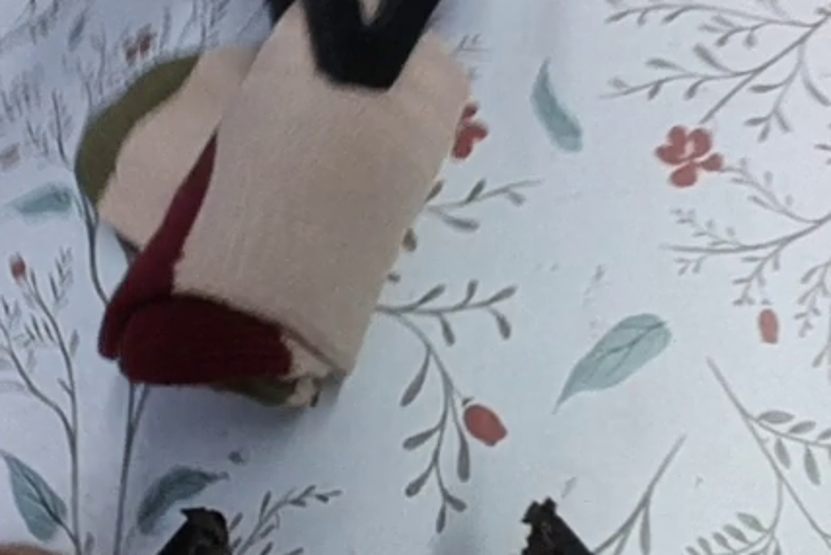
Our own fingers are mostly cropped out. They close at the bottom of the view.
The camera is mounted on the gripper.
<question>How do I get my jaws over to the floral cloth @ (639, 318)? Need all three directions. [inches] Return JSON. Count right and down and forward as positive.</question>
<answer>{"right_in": 2.4, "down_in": -0.2, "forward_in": 2.2}</answer>
